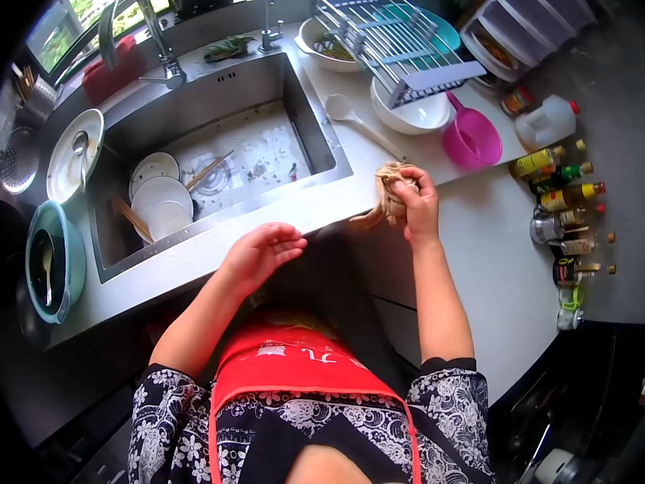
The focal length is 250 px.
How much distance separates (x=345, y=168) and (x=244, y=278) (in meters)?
0.27

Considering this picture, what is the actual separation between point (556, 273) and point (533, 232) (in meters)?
0.21

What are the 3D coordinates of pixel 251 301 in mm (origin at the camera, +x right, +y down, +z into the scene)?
(-361, 298, 1184)

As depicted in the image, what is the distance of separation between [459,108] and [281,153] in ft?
1.54

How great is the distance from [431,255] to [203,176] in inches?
23.89

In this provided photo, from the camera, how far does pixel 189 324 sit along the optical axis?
0.30 metres

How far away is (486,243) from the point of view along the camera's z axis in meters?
0.60

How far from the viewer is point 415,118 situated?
1.533 ft

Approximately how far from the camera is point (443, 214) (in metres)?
0.61

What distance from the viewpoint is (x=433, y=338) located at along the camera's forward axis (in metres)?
0.33

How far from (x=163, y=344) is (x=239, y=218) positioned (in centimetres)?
25.6

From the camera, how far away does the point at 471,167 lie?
1.457 feet

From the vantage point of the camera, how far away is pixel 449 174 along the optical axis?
48.3 cm

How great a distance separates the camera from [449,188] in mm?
595

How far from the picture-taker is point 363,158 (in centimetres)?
46.4

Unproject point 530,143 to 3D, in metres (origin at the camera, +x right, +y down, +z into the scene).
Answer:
(0.619, -0.302, 0.507)

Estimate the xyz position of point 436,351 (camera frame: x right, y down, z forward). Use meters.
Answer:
(0.172, 0.170, 0.325)

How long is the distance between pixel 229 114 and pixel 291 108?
0.19m
